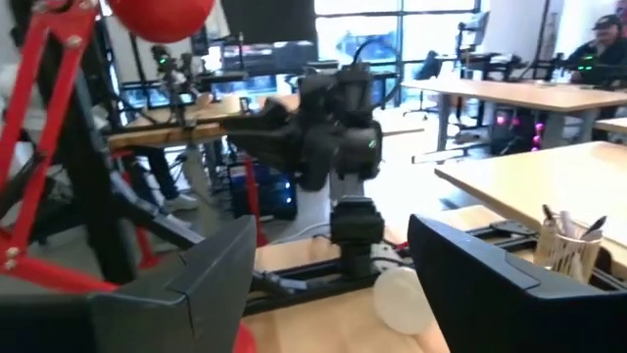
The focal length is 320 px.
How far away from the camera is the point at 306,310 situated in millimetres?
533

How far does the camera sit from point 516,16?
12.459 ft

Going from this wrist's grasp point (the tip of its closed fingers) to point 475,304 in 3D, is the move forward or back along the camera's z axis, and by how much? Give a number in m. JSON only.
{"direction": "back", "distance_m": 0.032}

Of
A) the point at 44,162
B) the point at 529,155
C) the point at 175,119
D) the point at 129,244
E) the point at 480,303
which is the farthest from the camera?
the point at 175,119

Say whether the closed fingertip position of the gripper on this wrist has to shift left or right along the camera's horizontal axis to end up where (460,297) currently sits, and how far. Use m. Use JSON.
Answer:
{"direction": "right", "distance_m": 0.028}

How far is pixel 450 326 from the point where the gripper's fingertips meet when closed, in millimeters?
42

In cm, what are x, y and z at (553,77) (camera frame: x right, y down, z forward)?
(268.8, -110.9, 352.7)

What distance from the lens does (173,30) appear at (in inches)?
15.00

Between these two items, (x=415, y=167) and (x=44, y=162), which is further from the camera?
(x=415, y=167)

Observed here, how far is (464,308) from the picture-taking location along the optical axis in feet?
0.265

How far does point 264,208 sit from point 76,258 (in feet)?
4.221

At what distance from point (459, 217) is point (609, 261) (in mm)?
276

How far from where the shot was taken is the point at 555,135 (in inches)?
97.74

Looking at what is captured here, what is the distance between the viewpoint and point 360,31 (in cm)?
459.6

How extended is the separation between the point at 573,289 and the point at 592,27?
464.9 centimetres

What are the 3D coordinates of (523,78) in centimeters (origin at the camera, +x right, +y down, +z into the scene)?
(253.1, -117.8, 378.7)

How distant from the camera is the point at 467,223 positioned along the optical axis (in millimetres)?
748

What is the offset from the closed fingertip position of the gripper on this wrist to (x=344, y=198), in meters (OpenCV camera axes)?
(0.044, 0.017, 0.435)

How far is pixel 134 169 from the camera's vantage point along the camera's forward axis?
2232 millimetres

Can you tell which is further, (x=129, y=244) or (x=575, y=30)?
(x=575, y=30)

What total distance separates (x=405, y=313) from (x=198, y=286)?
47.1cm

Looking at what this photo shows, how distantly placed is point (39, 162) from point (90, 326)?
1.233 ft

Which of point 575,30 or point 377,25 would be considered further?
point 377,25

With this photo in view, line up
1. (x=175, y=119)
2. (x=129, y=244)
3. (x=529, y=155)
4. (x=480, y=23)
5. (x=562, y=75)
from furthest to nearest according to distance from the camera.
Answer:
(x=480, y=23)
(x=562, y=75)
(x=175, y=119)
(x=529, y=155)
(x=129, y=244)

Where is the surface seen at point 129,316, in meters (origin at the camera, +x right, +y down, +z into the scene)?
(-0.024, 0.019, 0.042)

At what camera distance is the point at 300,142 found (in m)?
0.361

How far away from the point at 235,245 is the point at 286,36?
489.6cm
